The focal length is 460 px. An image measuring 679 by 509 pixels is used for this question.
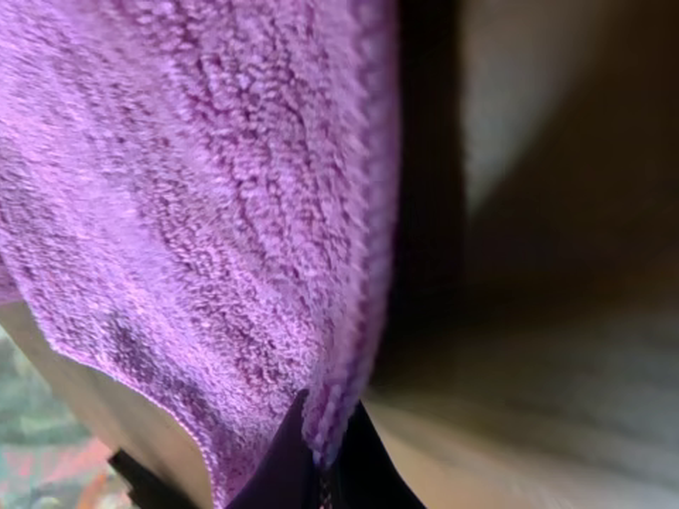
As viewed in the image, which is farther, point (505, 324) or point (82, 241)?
point (82, 241)

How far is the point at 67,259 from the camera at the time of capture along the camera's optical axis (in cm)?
15.5

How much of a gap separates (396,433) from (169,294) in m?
0.07

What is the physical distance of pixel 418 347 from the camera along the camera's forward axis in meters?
0.08

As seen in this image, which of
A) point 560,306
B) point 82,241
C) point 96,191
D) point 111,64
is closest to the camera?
point 560,306

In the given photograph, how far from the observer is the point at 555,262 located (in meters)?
0.05

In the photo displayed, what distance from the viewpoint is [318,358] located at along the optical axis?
9.1 cm

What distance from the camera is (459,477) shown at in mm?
89

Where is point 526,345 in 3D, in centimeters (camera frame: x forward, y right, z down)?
(6.2, 2.5, 1.2)

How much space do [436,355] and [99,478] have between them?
4.294ft

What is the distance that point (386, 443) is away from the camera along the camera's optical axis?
0.10m

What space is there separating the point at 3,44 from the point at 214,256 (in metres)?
0.08

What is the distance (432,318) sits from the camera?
0.230 feet

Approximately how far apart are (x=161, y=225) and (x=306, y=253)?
0.05 meters

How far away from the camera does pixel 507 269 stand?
57 millimetres

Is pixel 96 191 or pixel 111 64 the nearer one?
pixel 111 64

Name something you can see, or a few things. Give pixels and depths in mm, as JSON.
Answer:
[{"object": "fleecy cloth", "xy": [154, 198], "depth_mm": 105}]

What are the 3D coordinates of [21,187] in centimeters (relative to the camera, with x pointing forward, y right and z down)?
(15.1, -10.9, -2.3)
